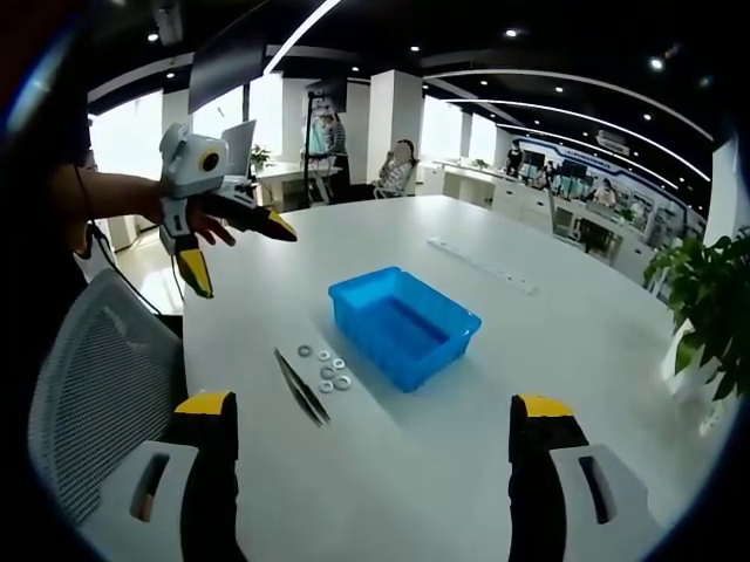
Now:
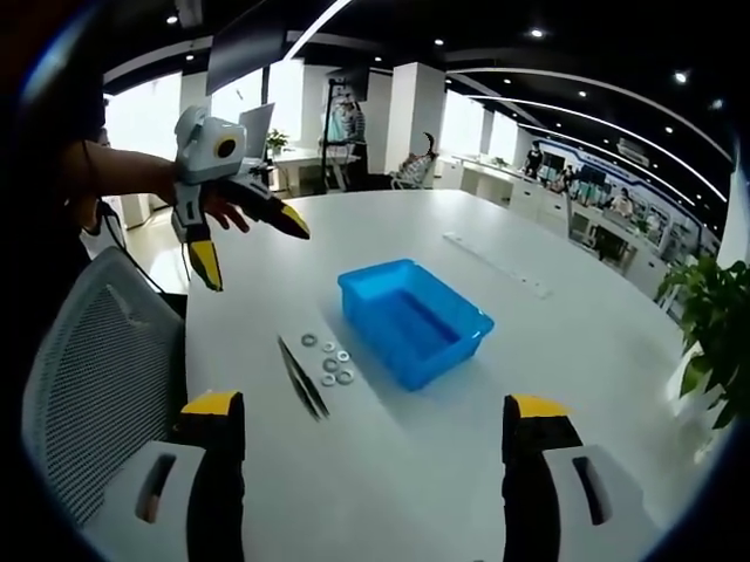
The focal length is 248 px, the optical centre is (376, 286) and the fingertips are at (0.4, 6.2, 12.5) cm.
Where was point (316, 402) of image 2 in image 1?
[316, 408]
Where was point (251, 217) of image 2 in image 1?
[237, 228]
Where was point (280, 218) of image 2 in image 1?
[267, 224]
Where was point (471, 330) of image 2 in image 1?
[460, 330]
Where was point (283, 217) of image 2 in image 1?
[269, 223]
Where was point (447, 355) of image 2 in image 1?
[438, 355]
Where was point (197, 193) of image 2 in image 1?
[183, 207]
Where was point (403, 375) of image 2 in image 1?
[398, 377]
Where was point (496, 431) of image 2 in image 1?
[500, 430]
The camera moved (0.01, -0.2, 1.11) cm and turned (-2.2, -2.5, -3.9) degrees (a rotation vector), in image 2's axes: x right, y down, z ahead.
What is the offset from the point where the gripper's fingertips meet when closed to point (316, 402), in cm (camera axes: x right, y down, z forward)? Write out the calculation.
Match in image 1: (316, 408)
Lens distortion: too large to triangulate
Depth by eye ≈ 21.8 cm
Right of the camera ≈ -5.9 cm
Down from the camera ≈ 11.3 cm
From the fingertips = (right, down, depth) - fingertips = (-5.9, 11.3, 21.8) - (0.4, 6.2, 12.5) = (-6.3, 5.1, 9.3) cm
Between the fingers? no
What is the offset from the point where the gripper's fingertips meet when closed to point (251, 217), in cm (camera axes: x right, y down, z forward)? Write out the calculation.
Match in image 1: (237, 228)
Lens distortion: too large to triangulate
Depth by eye ≈ 25.2 cm
Right of the camera ≈ -14.4 cm
Down from the camera ≈ -8.0 cm
From the fingertips = (right, down, depth) - fingertips = (-14.4, -8.0, 25.2) - (0.4, 6.2, 12.5) = (-14.8, -14.2, 12.7) cm
Between the fingers? no
